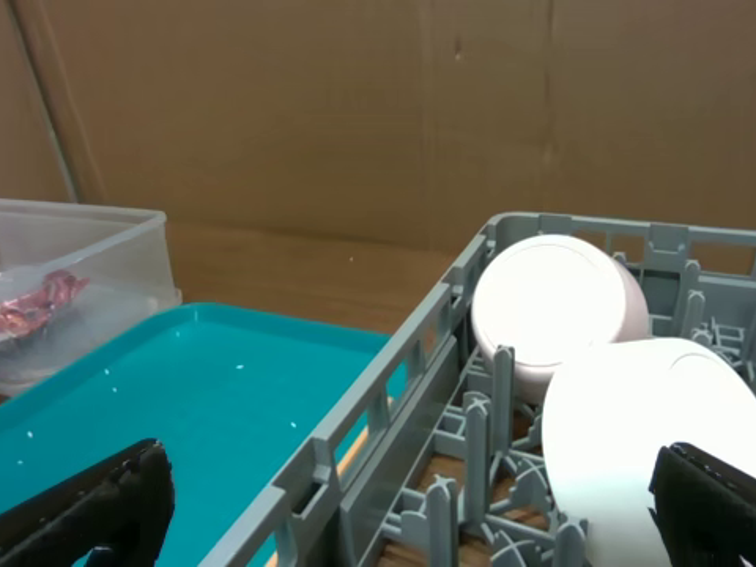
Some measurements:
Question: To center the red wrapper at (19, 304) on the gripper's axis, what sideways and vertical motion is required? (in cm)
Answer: Left: 30.8 centimetres, down: 10.9 centimetres.

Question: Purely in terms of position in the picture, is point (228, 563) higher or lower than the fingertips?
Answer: Lower.

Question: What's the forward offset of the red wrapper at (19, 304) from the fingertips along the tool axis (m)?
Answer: About 0.277 metres.

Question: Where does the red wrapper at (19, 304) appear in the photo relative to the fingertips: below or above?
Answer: Above.

